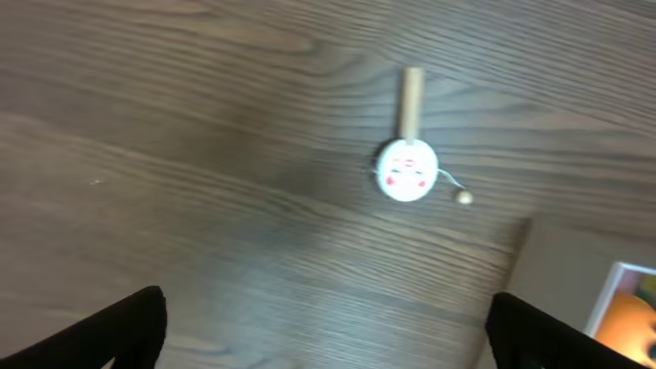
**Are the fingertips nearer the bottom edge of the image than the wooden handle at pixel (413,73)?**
Yes.

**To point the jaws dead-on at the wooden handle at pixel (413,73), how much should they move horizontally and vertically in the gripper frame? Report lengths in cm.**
Right by 6.6 cm, up by 3.6 cm.

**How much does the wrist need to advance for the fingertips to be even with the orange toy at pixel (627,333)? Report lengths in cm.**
9.8 cm.

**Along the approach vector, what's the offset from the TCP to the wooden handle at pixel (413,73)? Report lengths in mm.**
202 mm.

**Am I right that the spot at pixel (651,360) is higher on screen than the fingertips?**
No.

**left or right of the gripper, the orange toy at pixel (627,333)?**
Right.

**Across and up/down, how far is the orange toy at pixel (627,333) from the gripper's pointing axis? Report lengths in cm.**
Right by 21.7 cm, down by 13.0 cm.

